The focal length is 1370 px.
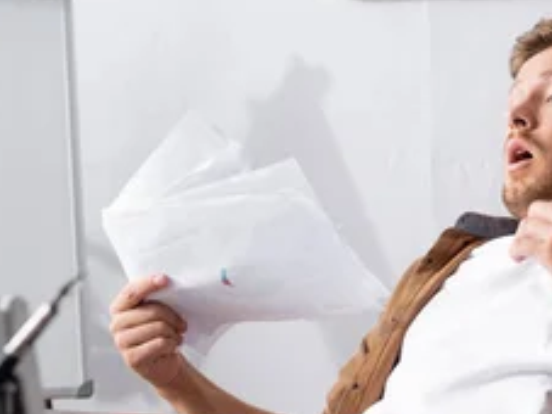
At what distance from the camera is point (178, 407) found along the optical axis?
1858mm

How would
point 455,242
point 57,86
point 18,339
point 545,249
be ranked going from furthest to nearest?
point 57,86
point 455,242
point 545,249
point 18,339

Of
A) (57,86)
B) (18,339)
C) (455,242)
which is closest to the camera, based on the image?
(18,339)

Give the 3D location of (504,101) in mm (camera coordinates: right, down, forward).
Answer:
(481, -223, 2843)

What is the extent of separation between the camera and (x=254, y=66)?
9.83ft

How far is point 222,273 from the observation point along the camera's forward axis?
1631 millimetres

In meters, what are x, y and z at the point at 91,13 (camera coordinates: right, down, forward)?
(-0.41, -0.44, 3.11)

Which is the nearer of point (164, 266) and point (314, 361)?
point (164, 266)

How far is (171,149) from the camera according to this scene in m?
1.85

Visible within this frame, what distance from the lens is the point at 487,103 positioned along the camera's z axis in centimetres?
286

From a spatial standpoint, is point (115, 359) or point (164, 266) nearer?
point (164, 266)

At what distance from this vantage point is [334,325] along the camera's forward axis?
9.67 feet

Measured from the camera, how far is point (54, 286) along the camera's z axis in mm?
2644

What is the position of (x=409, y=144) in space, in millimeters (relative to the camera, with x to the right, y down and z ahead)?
(286, -133, 2909)

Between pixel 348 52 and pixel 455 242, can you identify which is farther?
pixel 348 52

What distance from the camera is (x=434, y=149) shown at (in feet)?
9.50

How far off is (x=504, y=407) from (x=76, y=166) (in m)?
1.30

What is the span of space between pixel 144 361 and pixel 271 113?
1.34 metres

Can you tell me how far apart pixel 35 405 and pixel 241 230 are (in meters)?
0.94

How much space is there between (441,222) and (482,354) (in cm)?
125

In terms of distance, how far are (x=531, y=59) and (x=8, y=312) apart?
4.71 feet

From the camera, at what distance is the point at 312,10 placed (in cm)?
297

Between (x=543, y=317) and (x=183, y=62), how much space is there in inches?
61.1
